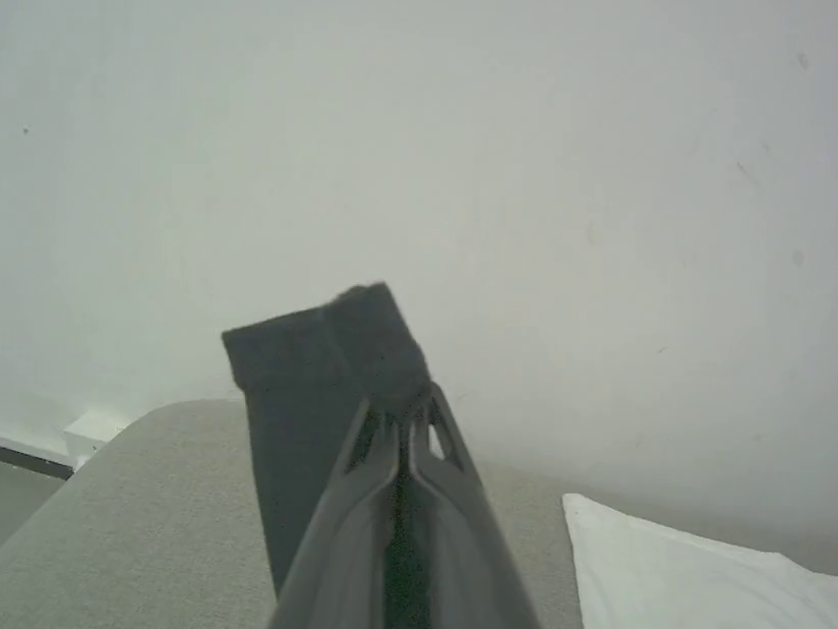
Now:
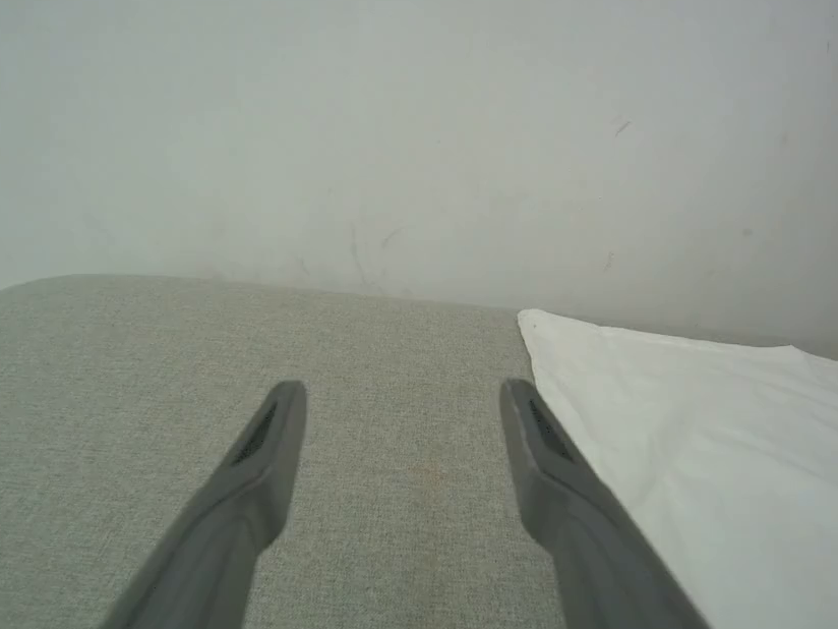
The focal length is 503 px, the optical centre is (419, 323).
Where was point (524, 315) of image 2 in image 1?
[568, 499]
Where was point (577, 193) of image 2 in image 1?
[618, 387]
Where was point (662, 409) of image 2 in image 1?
[669, 610]
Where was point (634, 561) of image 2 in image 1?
on the gripper
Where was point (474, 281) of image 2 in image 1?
[523, 438]
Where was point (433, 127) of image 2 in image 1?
[510, 325]
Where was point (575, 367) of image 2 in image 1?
[605, 560]
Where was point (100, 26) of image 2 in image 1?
[268, 219]
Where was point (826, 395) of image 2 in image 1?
[799, 610]
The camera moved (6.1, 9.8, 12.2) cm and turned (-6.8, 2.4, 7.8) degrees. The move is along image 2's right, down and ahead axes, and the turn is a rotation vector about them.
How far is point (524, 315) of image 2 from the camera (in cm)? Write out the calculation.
Match in image 1: (568, 499)
Lens distortion: small
With the camera's turn undone = (568, 499) rotated by (6.8, -2.4, -7.8) degrees = (559, 414)
Parallax in y = 414 − 315 = 99 px
Pixels from centre = 414 − 323 = 91 px
Depth = (focal length × move down − pixels from centre × move ahead) ÷ parallax = (503 × 9.8 − 91 × 12.2) ÷ 99 = (4929.4 − 1110.2) ÷ 99 = 3819.2 ÷ 99 = 38.6 cm
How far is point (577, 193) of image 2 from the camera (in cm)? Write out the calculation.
Match in image 1: (618, 387)
Lens distortion: small
With the camera's turn undone = (618, 387) rotated by (6.8, -2.4, -7.8) degrees = (596, 301)
Parallax in y = 301 − 193 = 108 px
Pixels from centre = 301 − 323 = -22 px
Depth = (focal length × move down − pixels from centre × move ahead) ÷ parallax = (503 × 9.8 − (-22) × 12.2) ÷ 108 = (4929.4 − (-268.4)) ÷ 108 = 5197.8 ÷ 108 = 48.1 cm
